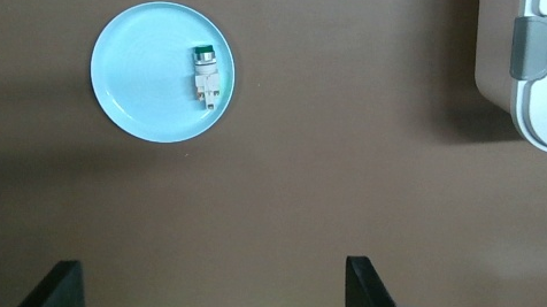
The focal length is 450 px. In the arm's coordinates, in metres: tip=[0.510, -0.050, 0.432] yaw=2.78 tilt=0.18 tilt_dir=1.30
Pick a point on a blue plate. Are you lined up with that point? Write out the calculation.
Blue plate: pixel (143, 73)
Spot straight below the gripper: (230, 63)
Error right in the picture: about -0.117 m
Error up in the picture: about -0.011 m
Picture right, in the arm's axes = (cos(yaw), sin(yaw)) = (cos(2.78), sin(2.78)) = (-0.935, 0.354)
Picture up, in the arm's axes = (-sin(yaw), cos(yaw)) = (-0.354, -0.935)
Move = error right * picture right + error up * picture up = -0.117 * (-0.935, 0.354) + (-0.011) * (-0.354, -0.935) = (0.113, -0.031) m
Goal = tip + move = (0.510, -0.050) + (0.113, -0.031) = (0.623, -0.081) m
Distance to move = sqrt(0.113^2 + (-0.031)^2) = 0.117 m
Lined up (within 0.02 m)? 0.117 >= 0.02, so no
